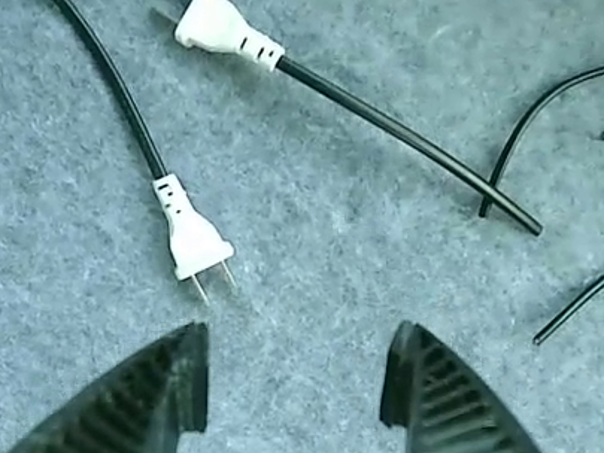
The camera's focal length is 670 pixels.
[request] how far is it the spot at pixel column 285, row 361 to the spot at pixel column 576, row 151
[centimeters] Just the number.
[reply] 14.7
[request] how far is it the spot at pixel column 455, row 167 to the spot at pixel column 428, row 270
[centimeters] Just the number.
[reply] 4.3
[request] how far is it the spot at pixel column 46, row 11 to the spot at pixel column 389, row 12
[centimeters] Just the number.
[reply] 13.2
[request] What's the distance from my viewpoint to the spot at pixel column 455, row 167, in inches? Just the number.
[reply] 10.6
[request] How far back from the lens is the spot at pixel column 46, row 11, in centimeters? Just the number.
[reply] 24.9
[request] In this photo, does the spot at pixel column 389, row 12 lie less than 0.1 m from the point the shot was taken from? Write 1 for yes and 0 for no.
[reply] 0
